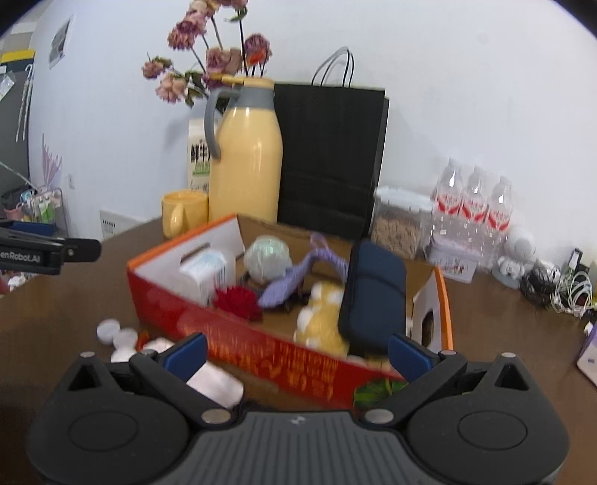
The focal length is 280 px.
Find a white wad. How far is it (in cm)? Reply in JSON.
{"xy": [216, 382], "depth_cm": 22.6}
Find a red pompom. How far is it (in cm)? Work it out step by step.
Location: (237, 300)
Endpoints: (215, 292), (261, 308)
Apparent size = √((261 − 215)² + (308 − 292)²) = 49 px
Real size ≈ 5.5 cm
Depth = focal length × real size / apparent size = 280 × 5.5 / 49 = 31.4 cm
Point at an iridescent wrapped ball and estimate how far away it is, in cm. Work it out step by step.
Location: (269, 259)
Endpoints: (245, 268), (288, 248)
Apparent size = √((288 − 245)² + (268 − 248)²) = 47 px
Real size ≈ 6.3 cm
Depth = focal length × real size / apparent size = 280 × 6.3 / 47 = 37.5 cm
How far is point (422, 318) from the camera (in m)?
0.32
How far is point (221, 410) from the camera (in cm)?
5.7
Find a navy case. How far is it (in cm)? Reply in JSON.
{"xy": [373, 295], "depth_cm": 25.9}
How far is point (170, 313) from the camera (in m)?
0.25
